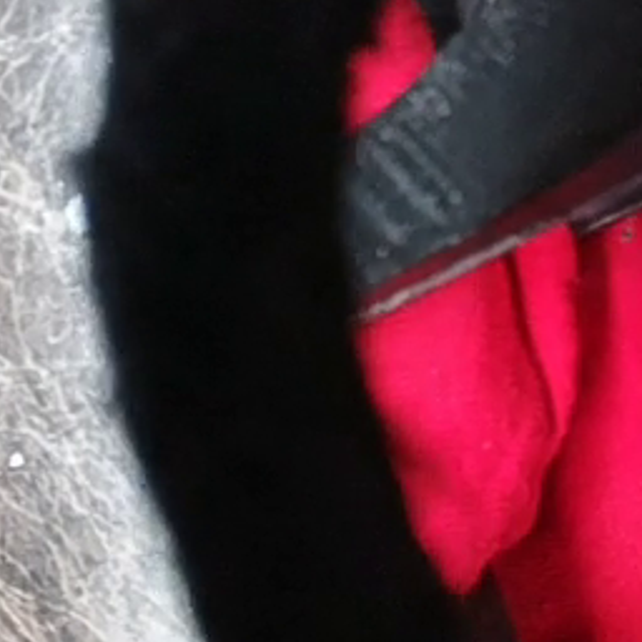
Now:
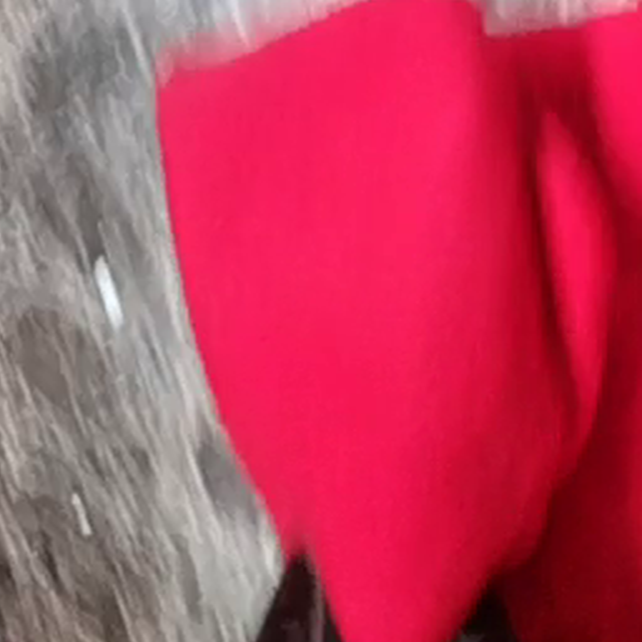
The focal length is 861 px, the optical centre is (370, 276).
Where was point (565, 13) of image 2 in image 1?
out of view
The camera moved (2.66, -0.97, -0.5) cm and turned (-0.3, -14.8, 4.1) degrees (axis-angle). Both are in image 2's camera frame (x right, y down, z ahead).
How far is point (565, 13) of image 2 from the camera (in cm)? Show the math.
In image 1: out of view, so can't triangulate
Depth ≈ 9.5 cm
